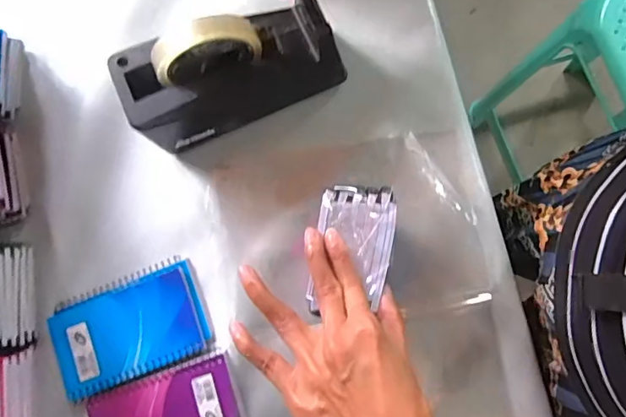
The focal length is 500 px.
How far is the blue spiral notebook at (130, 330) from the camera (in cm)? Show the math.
Endpoints: (56, 358), (203, 300)
True size ~ 15.1 cm
Apparent size = sqrt((203 - 56)**2 + (358 - 300)**2) = 158 px
Depth = focal length * true size / apparent size = 500 * 15.1 / 158 = 47.8 cm
